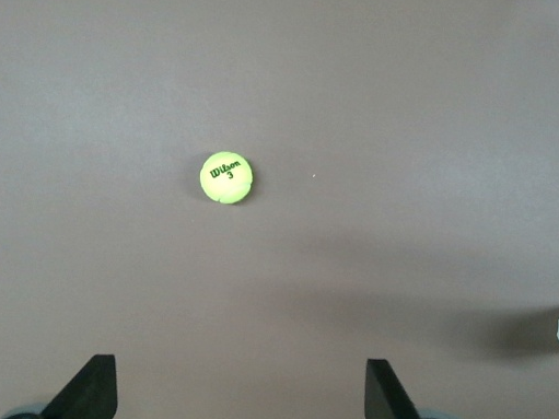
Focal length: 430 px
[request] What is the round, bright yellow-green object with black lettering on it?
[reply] A tennis ball
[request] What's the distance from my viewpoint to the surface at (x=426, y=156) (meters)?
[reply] 0.618 m
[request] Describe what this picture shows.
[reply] A yellow-green Wilson tennis ball sits on a plain grey surface, with two dark gripper fingers visible at the bottom edge.
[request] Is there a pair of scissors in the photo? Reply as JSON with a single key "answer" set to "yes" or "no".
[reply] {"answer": "no"}
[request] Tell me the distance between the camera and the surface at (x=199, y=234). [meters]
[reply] 0.605 m
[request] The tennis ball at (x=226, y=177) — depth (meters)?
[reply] 0.542 m
